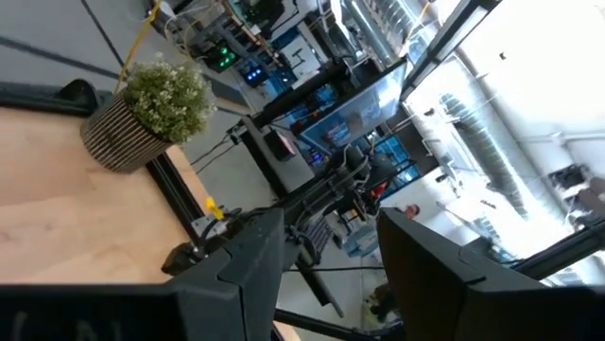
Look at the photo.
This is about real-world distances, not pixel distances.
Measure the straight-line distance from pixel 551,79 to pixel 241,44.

about 3.86 m

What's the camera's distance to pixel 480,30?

about 3.25 m

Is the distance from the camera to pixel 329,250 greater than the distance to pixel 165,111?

yes

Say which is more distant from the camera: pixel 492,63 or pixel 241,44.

pixel 241,44

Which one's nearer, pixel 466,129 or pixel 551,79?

pixel 551,79

